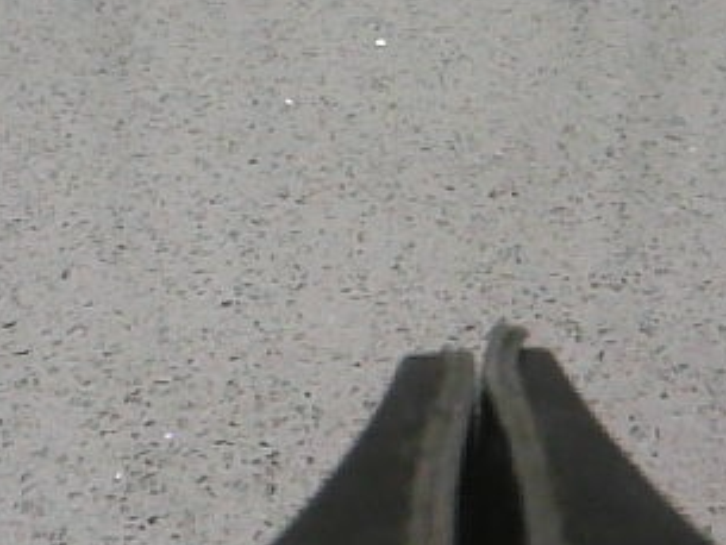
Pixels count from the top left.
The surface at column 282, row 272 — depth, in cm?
The depth is 33.8 centimeters.

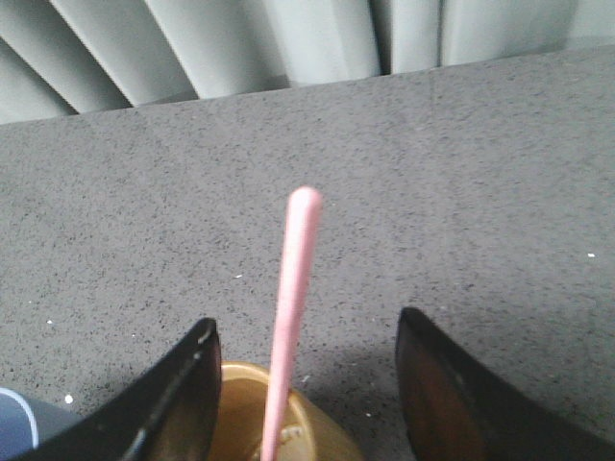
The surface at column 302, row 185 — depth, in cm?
The depth is 39.6 centimeters.

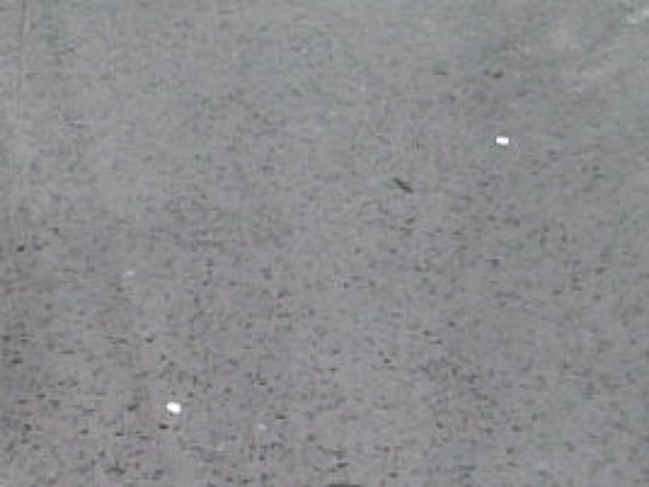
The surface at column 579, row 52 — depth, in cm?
The depth is 59.4 centimeters.

